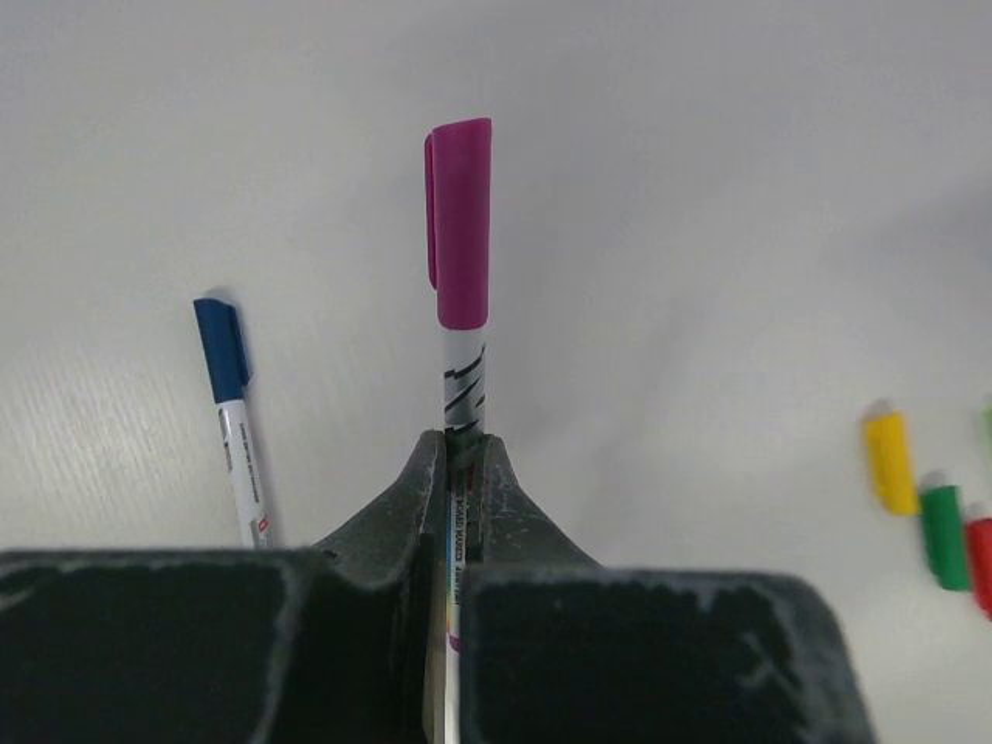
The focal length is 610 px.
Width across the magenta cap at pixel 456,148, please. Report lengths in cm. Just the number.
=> 1.2
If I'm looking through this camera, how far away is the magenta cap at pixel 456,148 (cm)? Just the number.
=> 11.1
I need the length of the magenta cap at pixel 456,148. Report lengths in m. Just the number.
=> 0.040
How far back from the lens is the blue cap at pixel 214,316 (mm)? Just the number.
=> 234
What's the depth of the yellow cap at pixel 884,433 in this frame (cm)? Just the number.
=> 24.8
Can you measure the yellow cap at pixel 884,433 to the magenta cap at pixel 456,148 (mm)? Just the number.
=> 226
